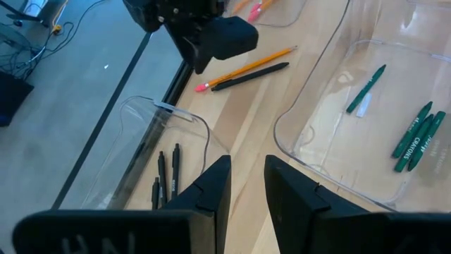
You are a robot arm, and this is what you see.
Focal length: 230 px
[request] what's the side-to-side gap from the fingers to the pencil at pixel (x=212, y=83)
Use millimeters.
[reply] Approximately 40 mm left.
[request] What is the forward (approach-axis) distance from the jaw tips to the pencil at pixel (x=212, y=83), in millimeters?
[reply] About 344 mm along the axis.
[request] Along the line the hand is pointing, how far ahead of the fingertips does the pen bin at pixel (x=392, y=32) lie, in millimeters?
[reply] I'd say 290 mm.
[request] Up or down in my own frame, to aim at the pen bin at pixel (x=392, y=32)?
[reply] Up, in the camera frame.
[request] gripper has to go left to reach the pen bin at pixel (x=392, y=32)?
[reply] No.
